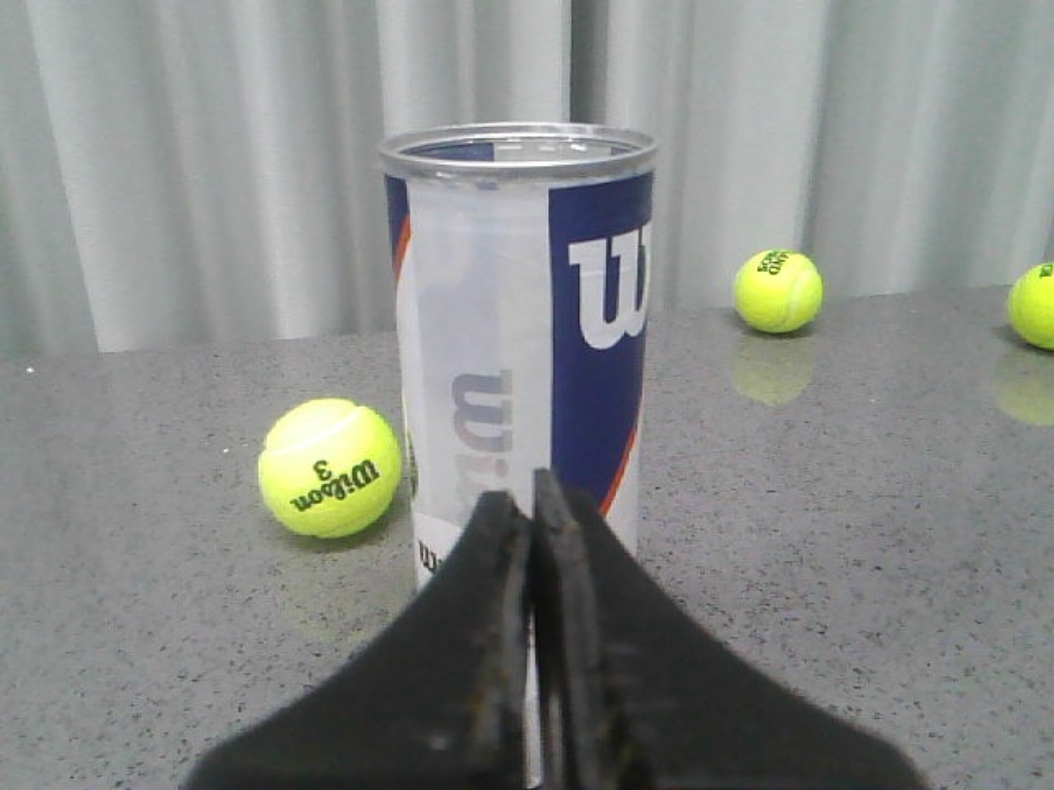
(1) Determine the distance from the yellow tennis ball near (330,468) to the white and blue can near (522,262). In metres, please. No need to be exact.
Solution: Around 0.21 m.
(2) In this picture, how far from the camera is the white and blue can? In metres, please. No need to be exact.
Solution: Somewhere near 0.20 m.
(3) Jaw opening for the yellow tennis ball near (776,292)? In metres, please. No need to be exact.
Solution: Approximately 0.06 m.
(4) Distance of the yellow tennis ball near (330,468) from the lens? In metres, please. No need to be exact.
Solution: Depth: 0.38 m.
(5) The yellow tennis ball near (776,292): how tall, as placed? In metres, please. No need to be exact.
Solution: It's 0.06 m tall.
